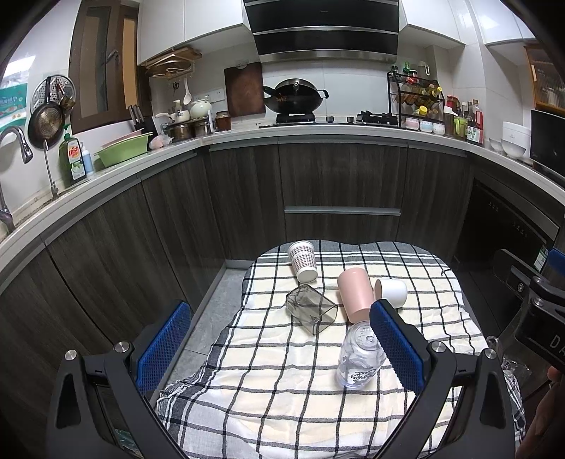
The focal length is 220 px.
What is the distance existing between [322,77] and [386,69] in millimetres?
455

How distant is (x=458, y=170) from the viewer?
75.9 centimetres

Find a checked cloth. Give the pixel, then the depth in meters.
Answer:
(282,381), 0.318 meters

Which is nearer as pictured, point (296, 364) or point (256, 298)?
point (296, 364)

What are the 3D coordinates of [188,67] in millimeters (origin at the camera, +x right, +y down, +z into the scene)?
(-637, -1206, 1060)

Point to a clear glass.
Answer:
[358, 357]

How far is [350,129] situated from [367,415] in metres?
0.936

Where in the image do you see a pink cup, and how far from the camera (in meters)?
(354, 295), 0.406 meters

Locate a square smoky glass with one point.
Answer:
[310, 309]

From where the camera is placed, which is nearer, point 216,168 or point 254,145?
point 254,145

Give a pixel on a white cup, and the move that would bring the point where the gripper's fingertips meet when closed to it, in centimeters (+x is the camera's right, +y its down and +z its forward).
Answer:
(391, 292), offset (23.0, 7.4, 26.6)

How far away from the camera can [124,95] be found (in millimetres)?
915

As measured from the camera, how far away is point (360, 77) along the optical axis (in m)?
1.059

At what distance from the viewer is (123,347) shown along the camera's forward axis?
63 millimetres

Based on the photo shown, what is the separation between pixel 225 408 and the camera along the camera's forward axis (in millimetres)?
271

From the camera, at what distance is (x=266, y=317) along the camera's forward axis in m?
0.449

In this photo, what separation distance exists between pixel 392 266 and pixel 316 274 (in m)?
0.228

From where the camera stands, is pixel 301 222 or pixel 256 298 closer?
pixel 256 298

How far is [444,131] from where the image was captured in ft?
2.901

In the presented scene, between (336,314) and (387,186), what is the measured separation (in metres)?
0.730

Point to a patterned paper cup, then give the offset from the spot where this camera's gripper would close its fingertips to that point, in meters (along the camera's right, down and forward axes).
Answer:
(302, 261), offset (0.056, 0.017, 0.392)

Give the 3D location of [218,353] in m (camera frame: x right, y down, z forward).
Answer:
(-0.120, 0.222, 0.372)

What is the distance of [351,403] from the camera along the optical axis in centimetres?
26.5
